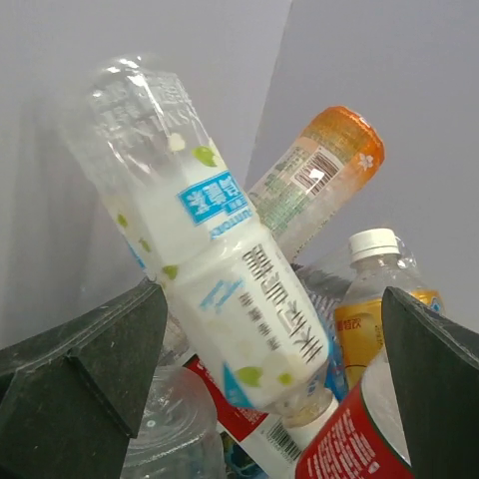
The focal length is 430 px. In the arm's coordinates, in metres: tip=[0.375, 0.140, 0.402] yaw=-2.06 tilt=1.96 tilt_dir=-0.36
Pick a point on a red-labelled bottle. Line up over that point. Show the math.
Red-labelled bottle: pixel (356, 439)
Spot straight below the gripper: (213, 466)
Gap right in the picture ≈ 0.045 m
Gap up in the picture ≈ -0.018 m (measured in the arm's xy plane; from this camera angle, the point appears above the landing spot)
Picture right, in the arm's axes = (cos(yaw), sin(yaw)) = (cos(-2.06), sin(-2.06)) = (-0.470, -0.883)
Picture up, in the arm's axes = (-sin(yaw), cos(yaw)) = (0.883, -0.470)
Move = gap right × picture right + gap up × picture up = 0.045 × (-0.470, -0.883) + (-0.018) × (0.883, -0.470) = (-0.037, -0.031) m
Goal = tip + move = (0.375, 0.140) + (-0.037, -0.031) = (0.338, 0.109) m
Distance to move = √((-0.037)² + (-0.031)²) = 0.048 m
Lined up to begin with (within 0.02 m)? 0.048 ≥ 0.02, so no
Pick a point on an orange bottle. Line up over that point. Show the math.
Orange bottle: pixel (316, 175)
Spot straight below the gripper: (213, 466)
Gap right in the picture ≈ 0.028 m
Gap up in the picture ≈ 0.175 m
Picture right, in the arm's axes = (cos(yaw), sin(yaw)) = (cos(-2.06), sin(-2.06)) = (-0.470, -0.883)
Picture up, in the arm's axes = (-sin(yaw), cos(yaw)) = (0.883, -0.470)
Move = gap right × picture right + gap up × picture up = 0.028 × (-0.470, -0.883) + 0.175 × (0.883, -0.470) = (0.141, -0.107) m
Goal = tip + move = (0.375, 0.140) + (0.141, -0.107) = (0.516, 0.033) m
Distance to move = √(0.141² + (-0.107)²) = 0.177 m
Lined up to begin with (within 0.02 m)? 0.177 ≥ 0.02, so no
